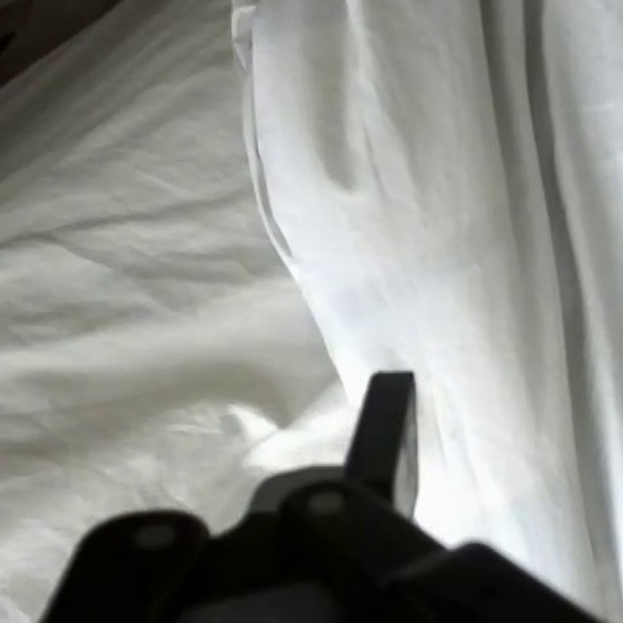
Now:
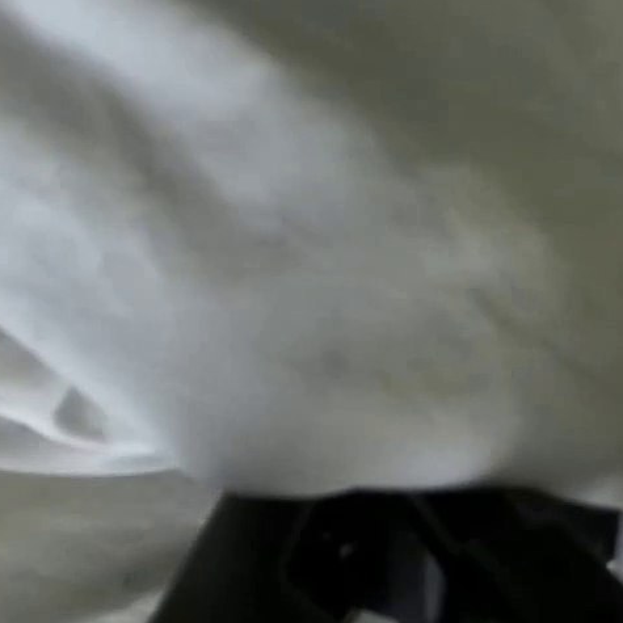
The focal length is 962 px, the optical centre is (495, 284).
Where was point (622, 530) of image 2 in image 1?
on the gripper
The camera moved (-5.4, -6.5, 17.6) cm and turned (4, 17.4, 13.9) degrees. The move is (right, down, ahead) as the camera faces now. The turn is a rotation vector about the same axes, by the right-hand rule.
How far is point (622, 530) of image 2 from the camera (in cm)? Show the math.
Same point in image 1: it moves with the camera, so can't triangulate
Depth ≈ 10.7 cm
